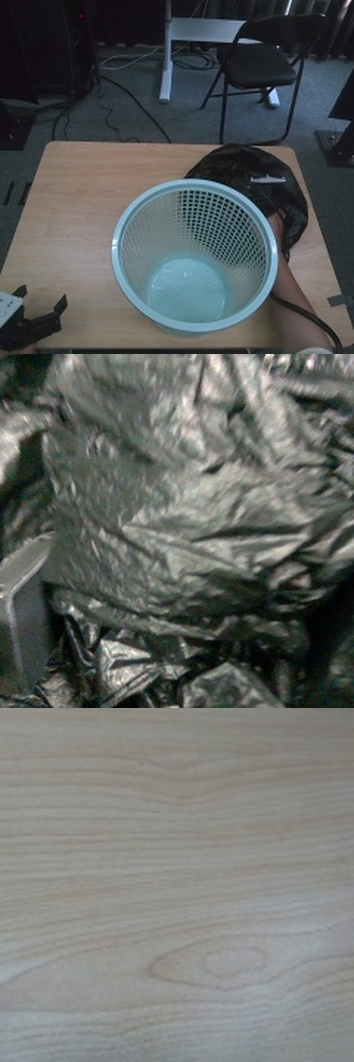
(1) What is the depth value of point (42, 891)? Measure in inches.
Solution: 7.3
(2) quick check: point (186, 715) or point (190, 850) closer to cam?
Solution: point (190, 850)
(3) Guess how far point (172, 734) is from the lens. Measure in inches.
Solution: 11.2
